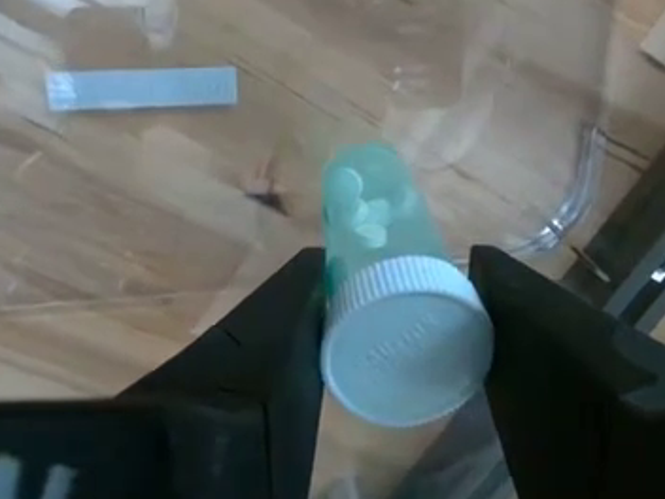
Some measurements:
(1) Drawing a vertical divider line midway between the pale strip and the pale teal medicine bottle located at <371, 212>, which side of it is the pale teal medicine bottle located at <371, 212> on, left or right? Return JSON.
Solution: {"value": "right"}
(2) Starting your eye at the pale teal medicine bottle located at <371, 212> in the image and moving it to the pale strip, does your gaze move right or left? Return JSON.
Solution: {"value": "left"}
